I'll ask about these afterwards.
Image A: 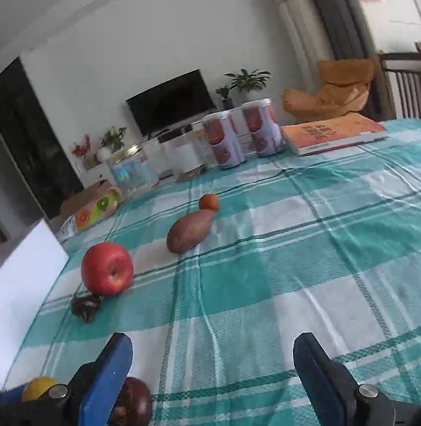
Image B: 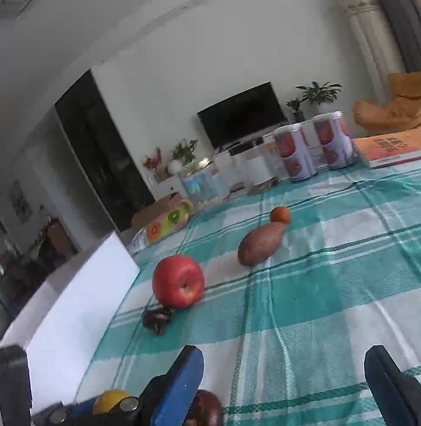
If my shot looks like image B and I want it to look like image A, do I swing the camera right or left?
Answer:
Right
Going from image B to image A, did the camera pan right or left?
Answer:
Right
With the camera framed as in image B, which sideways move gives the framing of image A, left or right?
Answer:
Right
